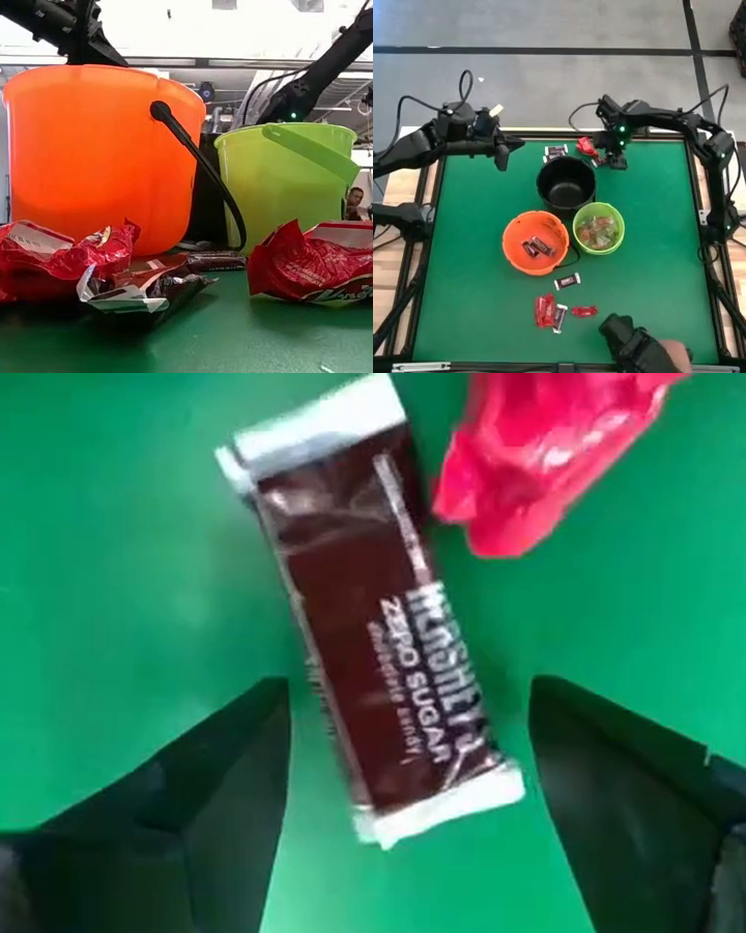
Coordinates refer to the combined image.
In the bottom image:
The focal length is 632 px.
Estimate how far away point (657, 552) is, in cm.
11.5
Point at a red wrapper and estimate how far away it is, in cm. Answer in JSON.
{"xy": [612, 381], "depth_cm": 8.2}
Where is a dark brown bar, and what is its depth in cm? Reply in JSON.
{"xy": [380, 662], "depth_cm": 10.5}
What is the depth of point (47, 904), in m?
0.04
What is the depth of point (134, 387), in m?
0.11
